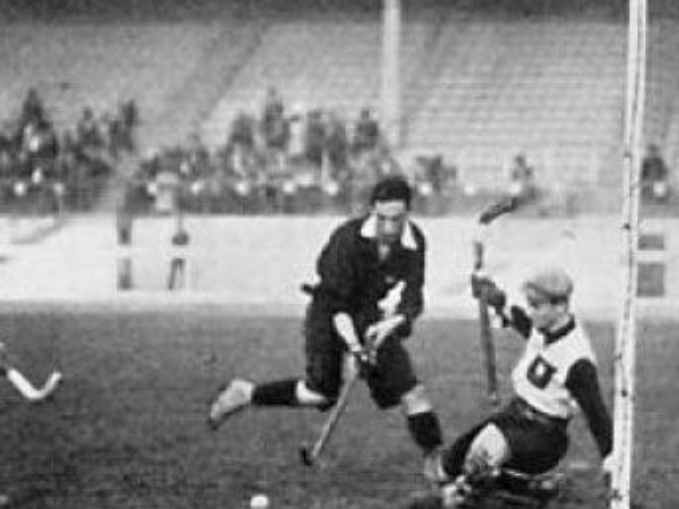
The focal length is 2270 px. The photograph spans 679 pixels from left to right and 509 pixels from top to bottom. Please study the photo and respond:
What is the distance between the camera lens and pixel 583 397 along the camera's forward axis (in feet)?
36.2

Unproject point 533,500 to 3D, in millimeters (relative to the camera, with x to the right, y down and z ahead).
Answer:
(990, 1254, 11513)

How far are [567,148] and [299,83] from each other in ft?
20.8

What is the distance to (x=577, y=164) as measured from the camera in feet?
127

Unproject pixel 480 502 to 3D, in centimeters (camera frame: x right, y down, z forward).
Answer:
(72, 127, 1155)

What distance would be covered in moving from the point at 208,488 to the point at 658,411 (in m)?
6.04

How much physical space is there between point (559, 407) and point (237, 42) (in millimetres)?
33767

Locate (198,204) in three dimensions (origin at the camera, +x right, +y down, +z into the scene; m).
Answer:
(-2.36, -0.84, 38.24)

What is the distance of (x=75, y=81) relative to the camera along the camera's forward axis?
44.0 metres

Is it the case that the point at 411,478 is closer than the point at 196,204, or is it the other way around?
the point at 411,478

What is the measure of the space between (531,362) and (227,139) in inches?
1172

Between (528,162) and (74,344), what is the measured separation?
14550 millimetres

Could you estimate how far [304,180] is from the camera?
38.4 meters

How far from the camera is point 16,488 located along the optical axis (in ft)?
41.4

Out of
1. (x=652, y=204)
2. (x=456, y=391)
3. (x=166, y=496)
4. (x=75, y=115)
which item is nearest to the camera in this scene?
(x=166, y=496)

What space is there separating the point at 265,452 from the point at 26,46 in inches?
1233

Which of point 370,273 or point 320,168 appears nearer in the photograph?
point 370,273

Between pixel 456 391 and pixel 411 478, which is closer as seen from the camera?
pixel 411 478

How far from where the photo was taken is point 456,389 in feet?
65.2

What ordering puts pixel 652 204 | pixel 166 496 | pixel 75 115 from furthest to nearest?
pixel 75 115, pixel 652 204, pixel 166 496

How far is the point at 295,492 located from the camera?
12.5 metres

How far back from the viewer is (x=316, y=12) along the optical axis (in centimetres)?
4515

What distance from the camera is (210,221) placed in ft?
125
